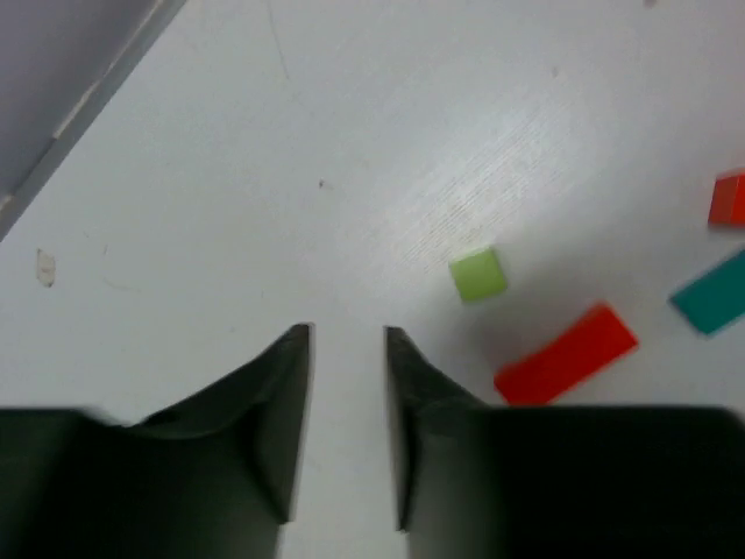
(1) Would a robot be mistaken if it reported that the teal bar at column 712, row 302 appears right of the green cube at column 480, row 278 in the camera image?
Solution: no
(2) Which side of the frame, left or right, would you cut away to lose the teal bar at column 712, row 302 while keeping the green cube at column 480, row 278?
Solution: right
